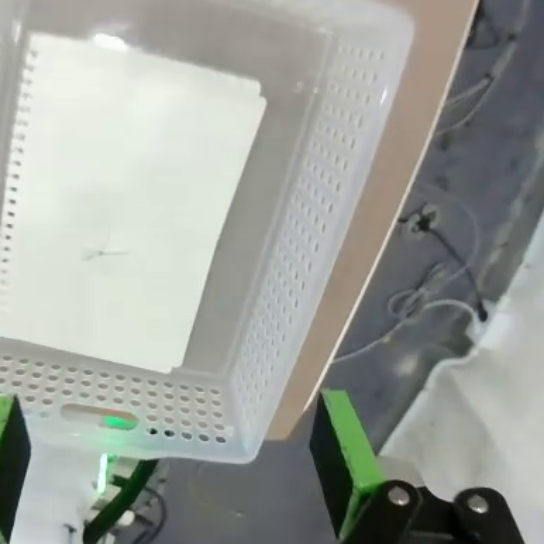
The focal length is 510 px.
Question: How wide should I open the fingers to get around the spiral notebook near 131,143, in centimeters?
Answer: The spiral notebook near 131,143: about 14.3 cm.

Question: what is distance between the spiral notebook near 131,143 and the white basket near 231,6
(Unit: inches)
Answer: Best guess: 4.0 in.

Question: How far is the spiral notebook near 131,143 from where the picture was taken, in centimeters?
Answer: It's 29.9 cm away.

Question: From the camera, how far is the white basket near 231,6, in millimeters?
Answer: 266 mm from the camera.

